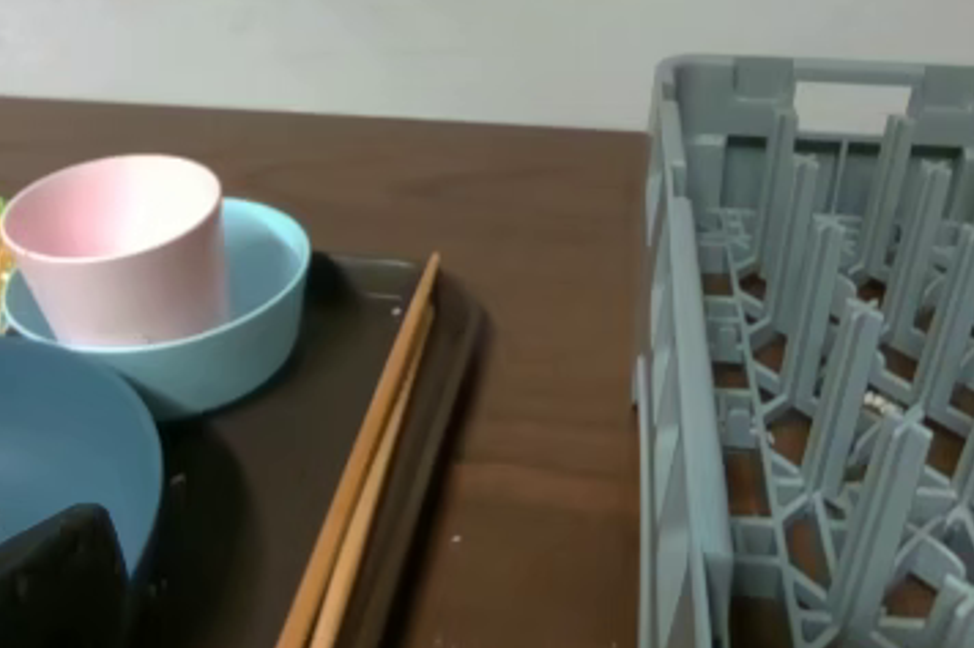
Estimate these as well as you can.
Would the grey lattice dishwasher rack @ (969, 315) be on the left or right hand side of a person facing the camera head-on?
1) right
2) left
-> 2
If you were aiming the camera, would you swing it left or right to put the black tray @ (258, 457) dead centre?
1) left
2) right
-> 1
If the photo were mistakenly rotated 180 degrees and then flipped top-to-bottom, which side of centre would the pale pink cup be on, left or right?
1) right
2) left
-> 1
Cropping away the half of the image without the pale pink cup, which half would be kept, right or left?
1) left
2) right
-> 1
